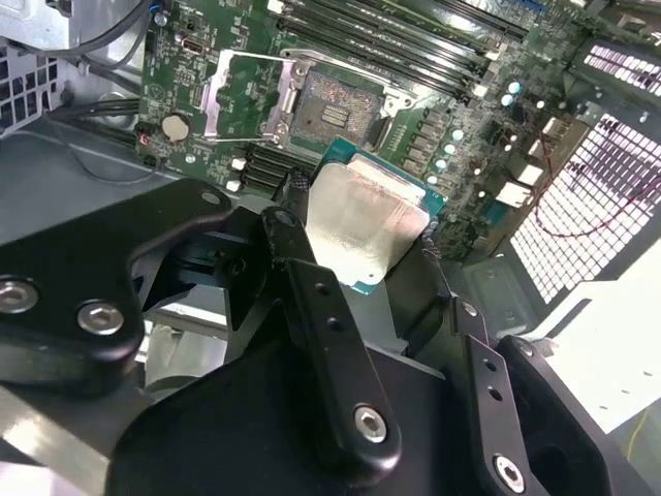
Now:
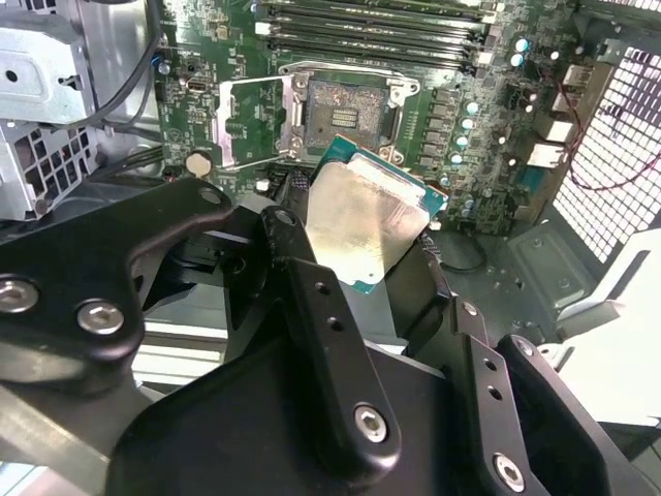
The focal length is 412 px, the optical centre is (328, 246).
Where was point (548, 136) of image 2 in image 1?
[519, 177]
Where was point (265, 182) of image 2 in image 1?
[242, 161]
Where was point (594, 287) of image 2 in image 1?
[537, 324]
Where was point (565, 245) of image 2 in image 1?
[515, 281]
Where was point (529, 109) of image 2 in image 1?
[507, 148]
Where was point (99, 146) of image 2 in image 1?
[68, 82]
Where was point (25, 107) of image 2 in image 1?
[1, 21]
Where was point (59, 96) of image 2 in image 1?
[42, 17]
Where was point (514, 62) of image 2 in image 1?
[504, 101]
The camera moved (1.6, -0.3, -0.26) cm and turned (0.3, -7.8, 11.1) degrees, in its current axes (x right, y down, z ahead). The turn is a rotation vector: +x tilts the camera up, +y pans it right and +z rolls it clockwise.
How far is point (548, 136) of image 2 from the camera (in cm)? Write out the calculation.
In image 1: (519, 177)
Lens distortion: small
Corrected for the turn = (519, 177) rotated by (-0.3, 7.8, -11.1) degrees = (573, 130)
Disparity in x = 573 - 548 = 25 px
Pixels from centre = 573 - 328 = 245 px
Depth = (focal length * move right - pixels from centre * move ahead) / disparity = (412 * 1.6 - 245 * (-0.26)) / 25 = (659.2 - (-63.7)) / 25 = 722.9 / 25 = 28.9 cm
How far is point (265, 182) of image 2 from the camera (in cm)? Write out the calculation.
In image 1: (242, 161)
Lens distortion: small
Corrected for the turn = (242, 161) rotated by (-0.3, 7.8, -11.1) degrees = (285, 177)
Disparity in x = 285 - 265 = 20 px
Pixels from centre = 285 - 328 = -43 px
Depth = (focal length * move right - pixels from centre * move ahead) / disparity = (412 * 1.6 - (-43) * (-0.26)) / 20 = (659.2 - 11.18) / 20 = 648.02 / 20 = 32.4 cm
